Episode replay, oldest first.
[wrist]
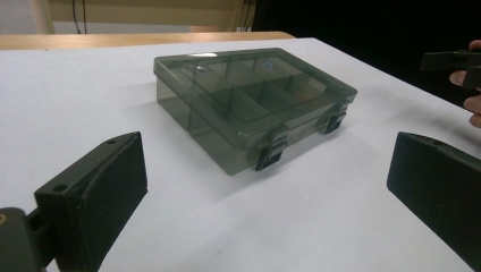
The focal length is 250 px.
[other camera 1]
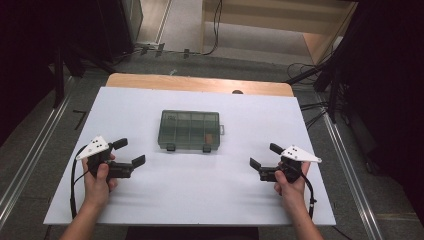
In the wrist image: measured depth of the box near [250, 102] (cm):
22
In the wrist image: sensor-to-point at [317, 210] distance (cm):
20
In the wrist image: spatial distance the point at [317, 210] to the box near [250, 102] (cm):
11
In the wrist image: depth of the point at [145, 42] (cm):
43
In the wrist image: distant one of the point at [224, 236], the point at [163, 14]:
point at [163, 14]
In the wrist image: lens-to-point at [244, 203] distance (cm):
19
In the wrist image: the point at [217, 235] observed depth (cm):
16
